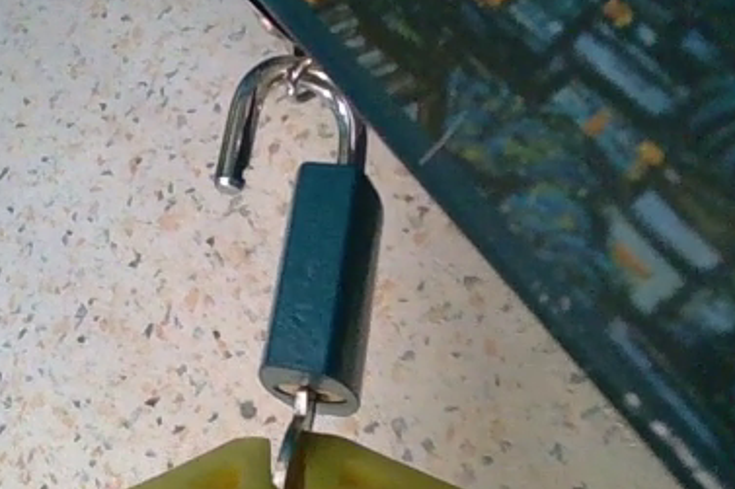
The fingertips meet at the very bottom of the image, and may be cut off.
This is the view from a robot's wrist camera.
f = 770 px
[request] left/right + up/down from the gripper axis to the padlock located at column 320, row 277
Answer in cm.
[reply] The in-plane displacement from the gripper axis to the padlock located at column 320, row 277 amounts to 0.3 centimeters right and 2.4 centimeters up.
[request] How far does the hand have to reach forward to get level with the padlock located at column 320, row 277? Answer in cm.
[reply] The approach-axis offset between the TCP and the padlock located at column 320, row 277 is 0.8 centimeters.
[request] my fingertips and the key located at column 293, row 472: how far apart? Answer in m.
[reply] The distance separating the key located at column 293, row 472 from the fingertips is 0.012 meters.
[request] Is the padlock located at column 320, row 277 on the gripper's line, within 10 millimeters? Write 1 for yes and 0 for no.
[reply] 0
